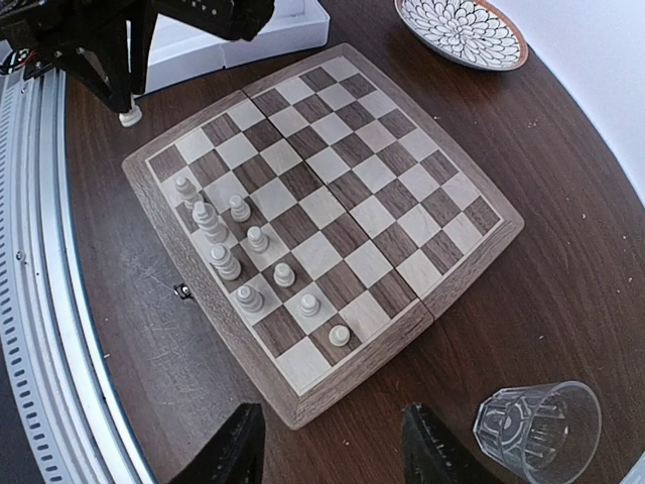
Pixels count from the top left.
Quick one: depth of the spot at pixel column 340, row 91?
332 mm.
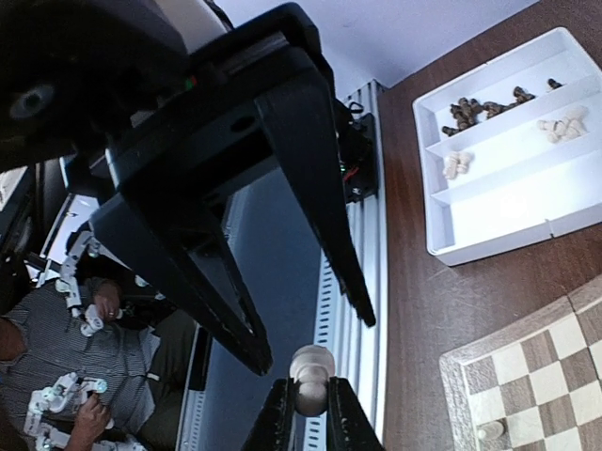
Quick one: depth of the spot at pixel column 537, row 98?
297 mm.
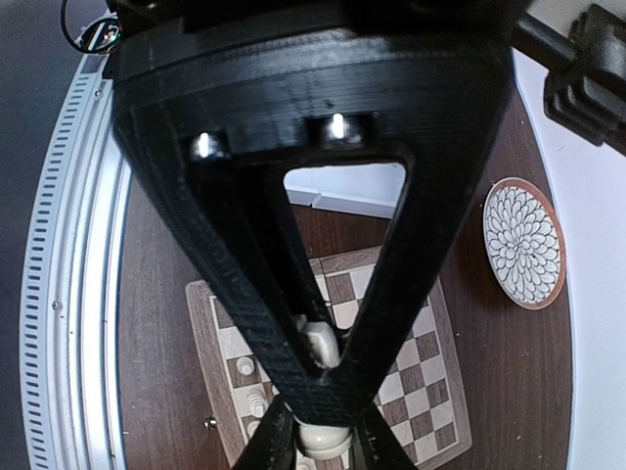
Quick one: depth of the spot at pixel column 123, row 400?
277 mm.
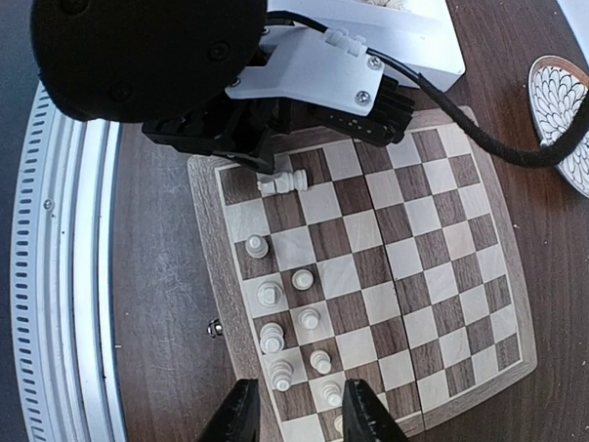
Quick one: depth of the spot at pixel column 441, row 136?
289 mm.
